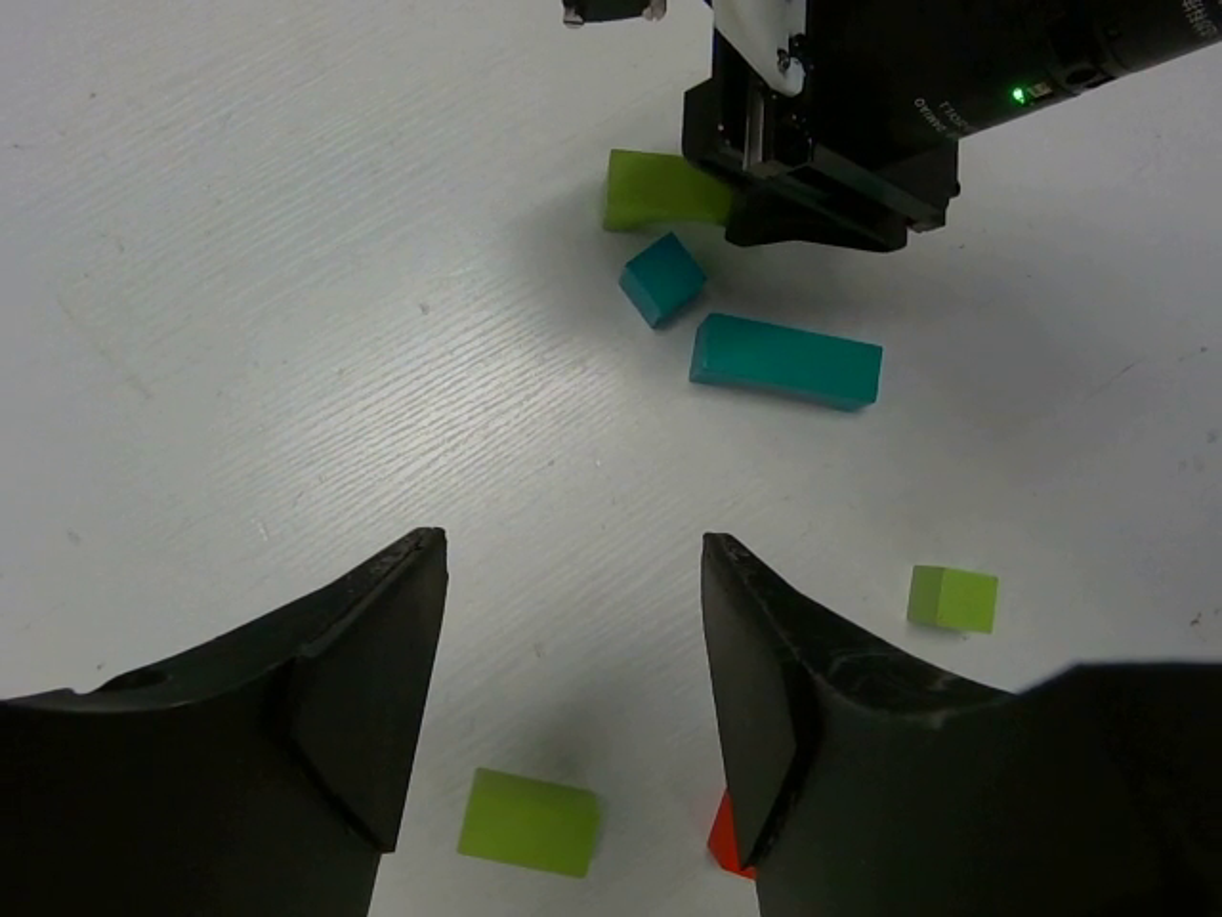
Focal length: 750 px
Sweeping your eyes across this photo in one direction, from which side, right or left, should you start so that the lime bar at 527,822 is seen before the teal bar at 829,371? -> Left.
Suppose the teal bar at 829,371 gets flicked horizontally so it leaves the picture as soon as possible. Does it go right or left? -> Right.
